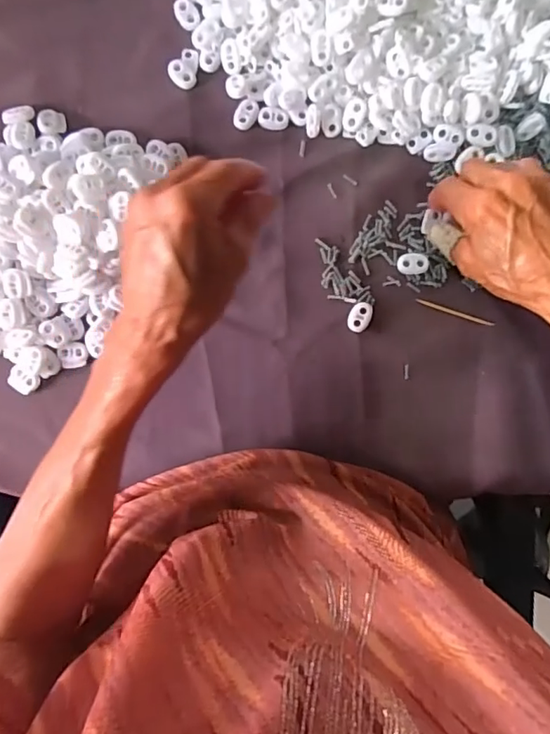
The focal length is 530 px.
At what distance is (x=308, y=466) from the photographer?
0.39 meters

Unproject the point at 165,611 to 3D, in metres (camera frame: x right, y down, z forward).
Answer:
(-0.054, 0.118, 0.257)

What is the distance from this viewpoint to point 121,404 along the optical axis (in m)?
0.28

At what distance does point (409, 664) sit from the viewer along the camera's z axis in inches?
10.09

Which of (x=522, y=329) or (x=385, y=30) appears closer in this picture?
(x=385, y=30)

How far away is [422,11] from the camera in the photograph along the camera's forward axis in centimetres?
37.2

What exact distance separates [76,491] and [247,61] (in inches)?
12.27

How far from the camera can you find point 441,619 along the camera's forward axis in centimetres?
26.5

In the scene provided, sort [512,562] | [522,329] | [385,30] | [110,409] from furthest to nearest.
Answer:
[512,562] → [522,329] → [385,30] → [110,409]

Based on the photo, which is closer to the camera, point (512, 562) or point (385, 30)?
point (385, 30)

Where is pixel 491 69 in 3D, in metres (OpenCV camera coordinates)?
(0.150, -0.208, 0.375)

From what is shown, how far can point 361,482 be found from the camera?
0.39 metres

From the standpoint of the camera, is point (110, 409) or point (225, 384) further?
point (225, 384)

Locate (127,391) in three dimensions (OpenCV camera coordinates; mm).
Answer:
(-79, 13, 280)

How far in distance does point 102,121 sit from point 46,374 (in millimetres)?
190

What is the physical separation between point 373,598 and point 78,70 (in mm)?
402

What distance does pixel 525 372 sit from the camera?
0.42m

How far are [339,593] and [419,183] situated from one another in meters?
0.29

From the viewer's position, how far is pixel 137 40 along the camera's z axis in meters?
0.38

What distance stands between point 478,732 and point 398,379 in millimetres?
234

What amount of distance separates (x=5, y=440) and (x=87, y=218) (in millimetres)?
179

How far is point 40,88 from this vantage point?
1.234 feet

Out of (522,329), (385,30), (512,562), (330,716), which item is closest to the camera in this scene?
(330,716)
